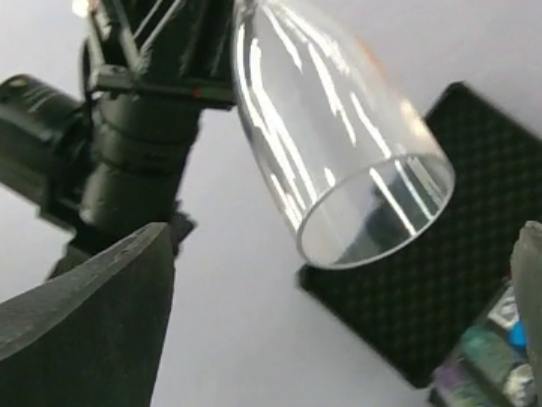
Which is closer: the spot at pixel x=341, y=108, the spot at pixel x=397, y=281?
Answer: The spot at pixel x=341, y=108.
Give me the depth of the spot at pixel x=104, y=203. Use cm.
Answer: 38.5 cm.
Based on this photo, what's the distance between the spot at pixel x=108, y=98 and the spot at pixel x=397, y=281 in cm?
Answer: 51.6 cm.
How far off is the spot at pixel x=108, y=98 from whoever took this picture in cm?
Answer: 35.4 cm.
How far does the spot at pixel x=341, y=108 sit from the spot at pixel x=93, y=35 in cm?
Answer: 19.2 cm.
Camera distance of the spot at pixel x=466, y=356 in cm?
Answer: 70.0 cm.
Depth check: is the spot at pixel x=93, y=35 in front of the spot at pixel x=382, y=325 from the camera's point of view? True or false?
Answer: True.
